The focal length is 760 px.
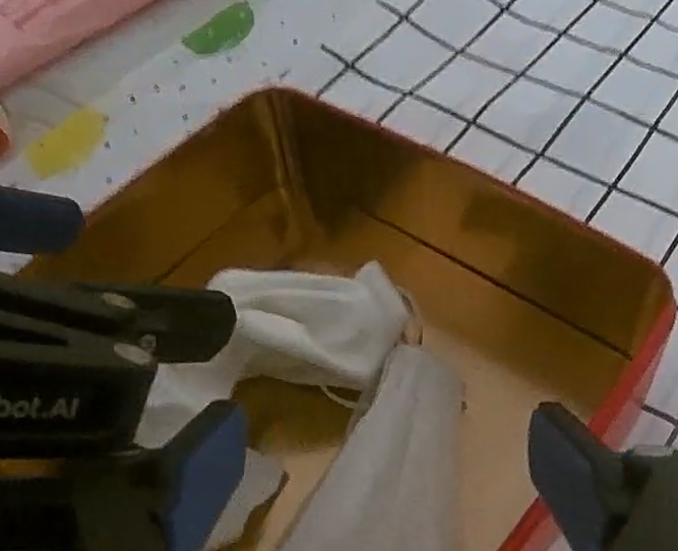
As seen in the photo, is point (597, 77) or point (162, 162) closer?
point (162, 162)

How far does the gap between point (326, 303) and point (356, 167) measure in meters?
0.07

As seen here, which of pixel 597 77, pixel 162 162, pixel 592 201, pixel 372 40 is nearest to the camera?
pixel 162 162

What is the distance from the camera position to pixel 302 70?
1.273 ft

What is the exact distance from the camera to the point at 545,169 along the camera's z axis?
1.092ft

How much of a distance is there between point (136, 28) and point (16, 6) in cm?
10.3

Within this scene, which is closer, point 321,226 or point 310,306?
point 310,306

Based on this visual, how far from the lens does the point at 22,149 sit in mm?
392

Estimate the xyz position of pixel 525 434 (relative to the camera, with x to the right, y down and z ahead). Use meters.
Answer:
(0.064, 0.056, 0.255)

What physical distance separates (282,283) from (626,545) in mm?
187

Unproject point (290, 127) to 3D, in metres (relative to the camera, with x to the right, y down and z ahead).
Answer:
(-0.020, -0.060, 0.302)

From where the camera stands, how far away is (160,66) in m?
0.42

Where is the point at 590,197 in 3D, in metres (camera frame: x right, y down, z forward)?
(0.110, -0.034, 0.318)

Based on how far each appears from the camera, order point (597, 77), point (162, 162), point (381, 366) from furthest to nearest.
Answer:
point (597, 77) > point (162, 162) > point (381, 366)

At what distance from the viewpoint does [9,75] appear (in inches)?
17.09

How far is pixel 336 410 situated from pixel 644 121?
209mm

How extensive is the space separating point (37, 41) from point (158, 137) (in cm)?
13.7

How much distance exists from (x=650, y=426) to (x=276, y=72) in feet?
0.89

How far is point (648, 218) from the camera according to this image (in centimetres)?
30.6

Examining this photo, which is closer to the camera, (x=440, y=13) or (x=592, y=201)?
(x=592, y=201)

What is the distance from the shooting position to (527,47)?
0.39 meters

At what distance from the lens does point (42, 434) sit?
10.8 centimetres

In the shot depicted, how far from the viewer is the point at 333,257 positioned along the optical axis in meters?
0.32
